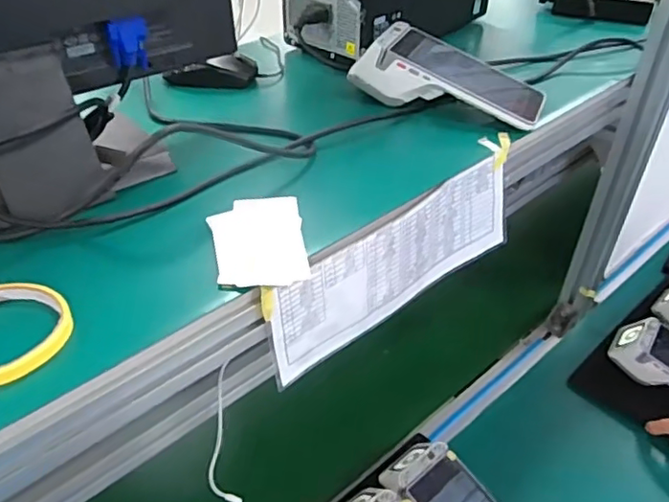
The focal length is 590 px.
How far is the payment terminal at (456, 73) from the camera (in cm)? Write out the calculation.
Edge pixels: (367, 48), (533, 129)
True size ≈ 20.0 cm
Size in pixels = sqrt((533 - 367)^2 + (129 - 48)^2) = 185 px
Distance from the camera = focal length * true size / size in pixels = 590 * 20.0 / 185 = 63.8 cm
